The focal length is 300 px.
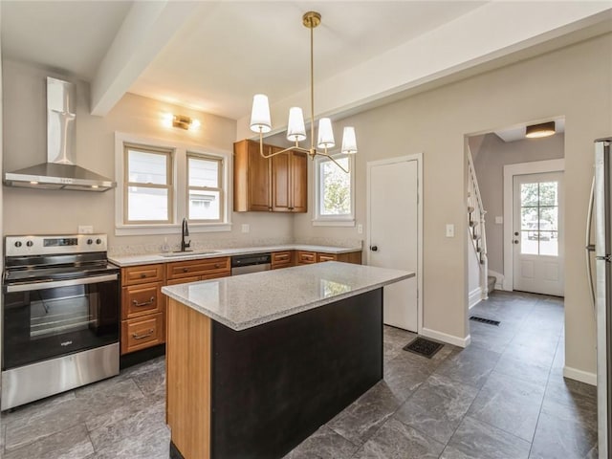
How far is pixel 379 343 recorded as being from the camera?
96.5 inches

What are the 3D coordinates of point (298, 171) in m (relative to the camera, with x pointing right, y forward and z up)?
(-0.11, 4.71, 0.92)

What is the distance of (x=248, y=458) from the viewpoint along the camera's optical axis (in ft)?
4.97

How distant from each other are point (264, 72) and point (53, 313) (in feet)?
9.24

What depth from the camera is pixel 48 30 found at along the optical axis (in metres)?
2.31

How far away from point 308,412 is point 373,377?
2.50ft

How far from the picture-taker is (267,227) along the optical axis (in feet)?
15.5

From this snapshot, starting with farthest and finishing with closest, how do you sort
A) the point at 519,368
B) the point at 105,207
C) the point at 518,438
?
the point at 105,207, the point at 519,368, the point at 518,438

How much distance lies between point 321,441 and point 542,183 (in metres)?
5.37

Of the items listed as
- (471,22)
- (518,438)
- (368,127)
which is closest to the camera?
(518,438)

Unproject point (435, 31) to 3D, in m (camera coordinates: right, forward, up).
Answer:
(1.02, 2.32, 1.55)

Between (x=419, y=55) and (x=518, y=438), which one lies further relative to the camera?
(x=419, y=55)

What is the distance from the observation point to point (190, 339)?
1.51 metres

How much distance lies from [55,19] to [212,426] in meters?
2.98

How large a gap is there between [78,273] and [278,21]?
2.54 metres

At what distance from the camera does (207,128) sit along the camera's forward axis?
4.09 meters

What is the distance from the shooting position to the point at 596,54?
2.27m

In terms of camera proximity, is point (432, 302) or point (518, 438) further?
point (432, 302)

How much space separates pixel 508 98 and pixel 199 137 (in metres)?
3.54

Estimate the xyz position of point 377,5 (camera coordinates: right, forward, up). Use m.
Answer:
(0.50, 2.08, 1.57)

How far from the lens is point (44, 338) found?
7.38ft

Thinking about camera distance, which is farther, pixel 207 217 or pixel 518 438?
pixel 207 217

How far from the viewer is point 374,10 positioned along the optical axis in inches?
83.5
